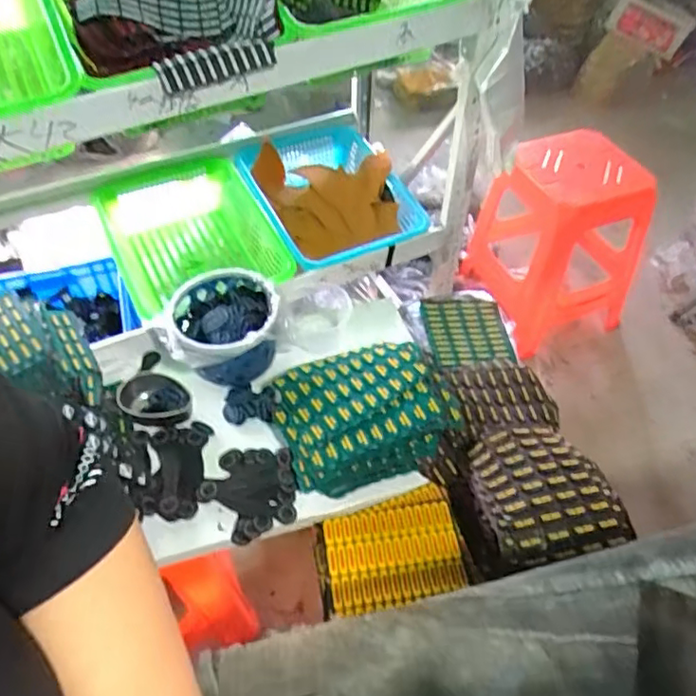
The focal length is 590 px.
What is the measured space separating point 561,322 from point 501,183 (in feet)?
1.38

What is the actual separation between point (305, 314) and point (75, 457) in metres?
0.76

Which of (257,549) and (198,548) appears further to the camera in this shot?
(257,549)

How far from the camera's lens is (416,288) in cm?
170.1

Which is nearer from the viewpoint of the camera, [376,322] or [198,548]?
[198,548]

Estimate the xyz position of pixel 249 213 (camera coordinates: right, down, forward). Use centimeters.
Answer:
(-21.1, -28.8, 126.6)

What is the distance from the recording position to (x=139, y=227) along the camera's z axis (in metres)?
1.37

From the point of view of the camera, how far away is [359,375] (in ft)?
2.90

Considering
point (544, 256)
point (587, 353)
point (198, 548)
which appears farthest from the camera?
point (587, 353)

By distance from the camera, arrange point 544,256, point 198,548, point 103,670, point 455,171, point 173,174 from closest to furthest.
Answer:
1. point 103,670
2. point 198,548
3. point 455,171
4. point 173,174
5. point 544,256

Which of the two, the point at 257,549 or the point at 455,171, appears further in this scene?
the point at 257,549

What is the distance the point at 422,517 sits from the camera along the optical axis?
2.706ft

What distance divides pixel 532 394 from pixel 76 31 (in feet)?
2.89

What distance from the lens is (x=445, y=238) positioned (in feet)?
3.90

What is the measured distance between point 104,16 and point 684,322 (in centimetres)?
166.7

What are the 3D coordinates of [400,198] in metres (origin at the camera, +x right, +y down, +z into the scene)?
(0.114, -0.325, 1.283)

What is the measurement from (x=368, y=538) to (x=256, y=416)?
0.863ft

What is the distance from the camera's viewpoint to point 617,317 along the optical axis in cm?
168.3

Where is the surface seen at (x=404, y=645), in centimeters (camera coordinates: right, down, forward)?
(5.1, 26.6, 52.9)

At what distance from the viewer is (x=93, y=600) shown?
300mm

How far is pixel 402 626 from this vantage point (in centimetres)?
54.0

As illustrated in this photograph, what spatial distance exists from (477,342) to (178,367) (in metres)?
0.52

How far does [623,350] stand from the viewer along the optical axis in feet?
5.30
